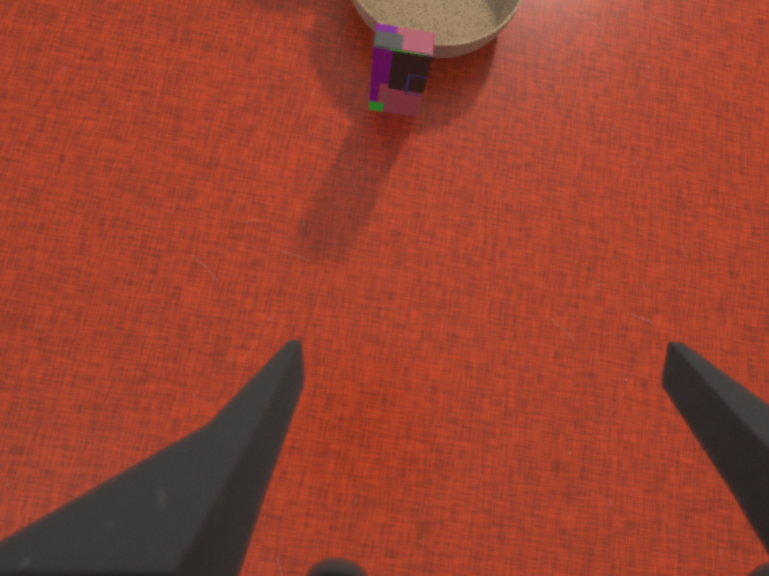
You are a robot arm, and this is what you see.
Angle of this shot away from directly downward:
10°
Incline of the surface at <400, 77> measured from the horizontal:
90°
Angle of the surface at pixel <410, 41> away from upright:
90°
